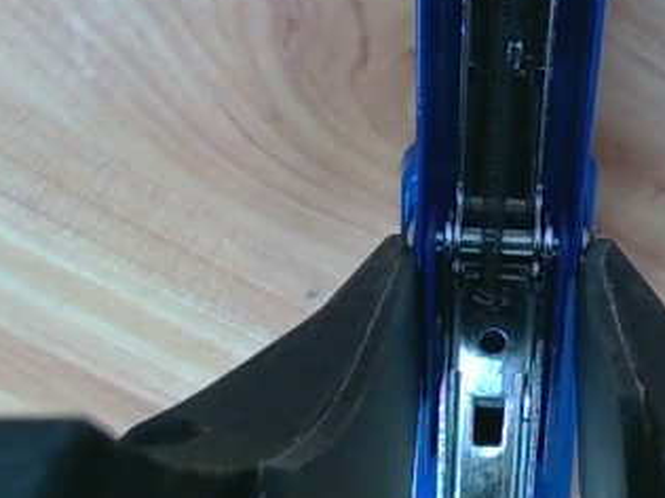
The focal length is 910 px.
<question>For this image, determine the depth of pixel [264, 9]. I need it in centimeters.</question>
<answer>about 14.4 cm</answer>
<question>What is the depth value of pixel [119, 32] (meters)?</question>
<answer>about 0.149 m</answer>
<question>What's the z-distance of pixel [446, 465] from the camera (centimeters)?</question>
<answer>about 14.3 cm</answer>
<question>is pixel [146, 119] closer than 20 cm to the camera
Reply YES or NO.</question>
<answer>YES</answer>
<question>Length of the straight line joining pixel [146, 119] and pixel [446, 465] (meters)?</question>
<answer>about 0.074 m</answer>
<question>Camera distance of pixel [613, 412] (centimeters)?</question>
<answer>about 8.0 cm</answer>
